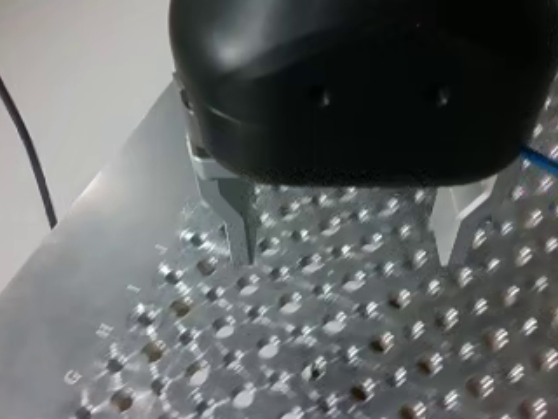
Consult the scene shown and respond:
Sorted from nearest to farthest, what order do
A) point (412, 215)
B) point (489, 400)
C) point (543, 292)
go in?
point (489, 400) < point (543, 292) < point (412, 215)

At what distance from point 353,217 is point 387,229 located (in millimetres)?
17

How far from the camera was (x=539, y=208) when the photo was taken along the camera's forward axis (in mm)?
234

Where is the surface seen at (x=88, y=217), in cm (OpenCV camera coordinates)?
(-8.6, 0.4, 24.7)

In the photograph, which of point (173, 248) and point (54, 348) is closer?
point (54, 348)

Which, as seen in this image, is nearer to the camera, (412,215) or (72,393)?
(72,393)

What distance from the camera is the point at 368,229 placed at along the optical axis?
0.234 meters

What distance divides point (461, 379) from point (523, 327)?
3.5 cm

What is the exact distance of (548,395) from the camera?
0.631 ft

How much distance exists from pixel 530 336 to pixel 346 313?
0.242 feet

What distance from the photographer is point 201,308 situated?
0.720 feet

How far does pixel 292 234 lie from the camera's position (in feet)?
0.772

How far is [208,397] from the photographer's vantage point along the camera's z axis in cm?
20.0

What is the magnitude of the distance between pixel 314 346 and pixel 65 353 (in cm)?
9.8

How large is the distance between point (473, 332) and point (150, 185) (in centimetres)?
15.7

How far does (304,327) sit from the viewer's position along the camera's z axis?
0.696 feet

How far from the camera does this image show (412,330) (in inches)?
8.21

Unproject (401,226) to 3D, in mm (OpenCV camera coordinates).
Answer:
(55, 7, 234)

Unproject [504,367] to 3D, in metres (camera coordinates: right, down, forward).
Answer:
(0.087, 0.061, 0.199)

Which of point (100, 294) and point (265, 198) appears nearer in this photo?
point (100, 294)

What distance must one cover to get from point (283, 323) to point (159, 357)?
0.050 m

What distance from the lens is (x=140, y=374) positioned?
207 millimetres

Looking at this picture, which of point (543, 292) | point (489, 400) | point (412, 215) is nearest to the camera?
point (489, 400)
